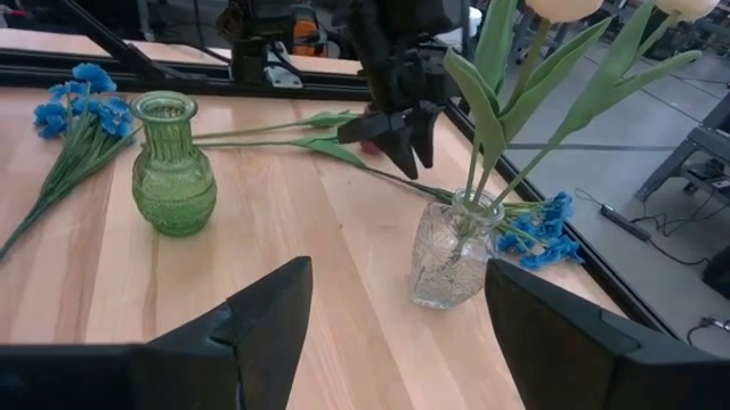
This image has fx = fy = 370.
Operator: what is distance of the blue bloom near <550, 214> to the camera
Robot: About 467mm
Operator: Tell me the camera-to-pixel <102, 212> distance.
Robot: About 366mm
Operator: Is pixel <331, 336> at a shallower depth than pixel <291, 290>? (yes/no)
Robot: No
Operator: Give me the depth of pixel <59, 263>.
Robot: About 317mm
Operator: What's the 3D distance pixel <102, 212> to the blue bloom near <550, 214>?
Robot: About 509mm
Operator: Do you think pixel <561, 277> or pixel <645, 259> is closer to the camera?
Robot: Pixel <561, 277>
